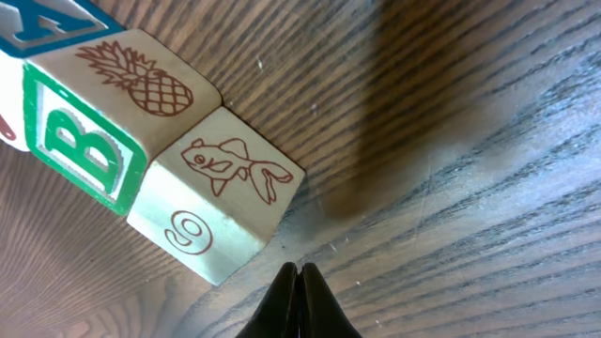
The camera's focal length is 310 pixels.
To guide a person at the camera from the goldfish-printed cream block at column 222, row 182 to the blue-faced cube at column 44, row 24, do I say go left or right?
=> left
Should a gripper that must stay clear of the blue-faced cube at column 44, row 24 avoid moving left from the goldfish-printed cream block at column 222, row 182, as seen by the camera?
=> yes
